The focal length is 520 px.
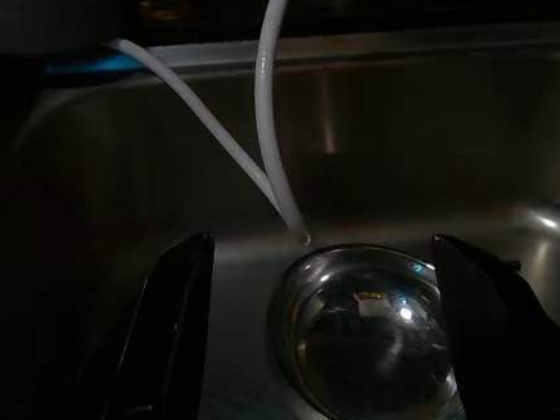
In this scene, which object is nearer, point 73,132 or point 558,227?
point 73,132

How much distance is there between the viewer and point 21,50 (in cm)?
35.1

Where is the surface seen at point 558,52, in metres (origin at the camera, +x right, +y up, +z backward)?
(0.235, 0.133, -0.421)

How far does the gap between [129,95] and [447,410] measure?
1.051ft

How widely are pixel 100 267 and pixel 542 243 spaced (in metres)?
0.395

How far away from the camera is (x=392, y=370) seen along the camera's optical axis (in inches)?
14.84

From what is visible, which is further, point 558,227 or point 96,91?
point 558,227

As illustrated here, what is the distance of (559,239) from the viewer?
47.4 centimetres

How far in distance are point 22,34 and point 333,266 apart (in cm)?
28.5

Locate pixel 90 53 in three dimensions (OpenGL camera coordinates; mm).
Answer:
(-145, 120, -383)

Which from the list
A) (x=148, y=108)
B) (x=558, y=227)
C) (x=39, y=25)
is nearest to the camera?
(x=39, y=25)

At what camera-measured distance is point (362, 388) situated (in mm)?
368

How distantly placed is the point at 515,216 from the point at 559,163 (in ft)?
0.210

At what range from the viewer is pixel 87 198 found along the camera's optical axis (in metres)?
0.387

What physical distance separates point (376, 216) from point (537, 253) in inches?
5.92

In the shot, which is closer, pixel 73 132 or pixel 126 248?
pixel 73 132

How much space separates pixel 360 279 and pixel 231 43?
21.8 centimetres

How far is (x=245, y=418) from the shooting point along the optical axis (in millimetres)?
381

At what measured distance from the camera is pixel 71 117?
36.9 cm

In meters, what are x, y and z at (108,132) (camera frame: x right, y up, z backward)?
(-0.131, 0.059, -0.389)

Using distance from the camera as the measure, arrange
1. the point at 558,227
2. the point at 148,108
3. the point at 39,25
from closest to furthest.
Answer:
the point at 39,25 → the point at 148,108 → the point at 558,227

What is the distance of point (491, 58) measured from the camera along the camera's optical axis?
418 millimetres

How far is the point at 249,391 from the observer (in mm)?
398
